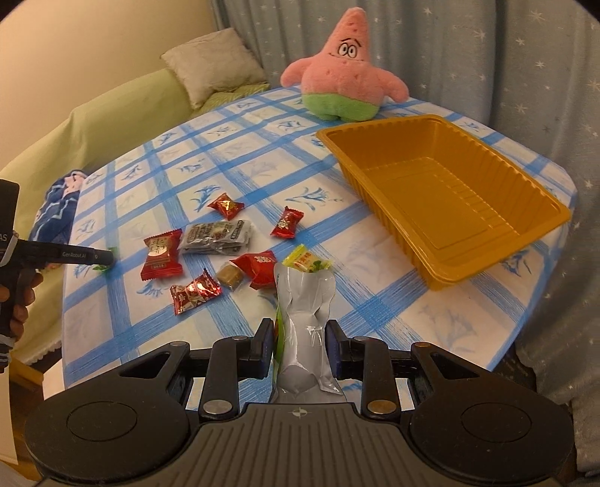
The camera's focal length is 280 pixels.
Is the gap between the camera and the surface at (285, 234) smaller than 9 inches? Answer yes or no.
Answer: no
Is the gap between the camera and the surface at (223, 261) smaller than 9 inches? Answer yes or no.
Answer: no
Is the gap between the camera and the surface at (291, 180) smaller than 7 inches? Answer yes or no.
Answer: no
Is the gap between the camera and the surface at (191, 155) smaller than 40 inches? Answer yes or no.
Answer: yes
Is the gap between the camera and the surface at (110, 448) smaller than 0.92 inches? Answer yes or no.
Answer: no
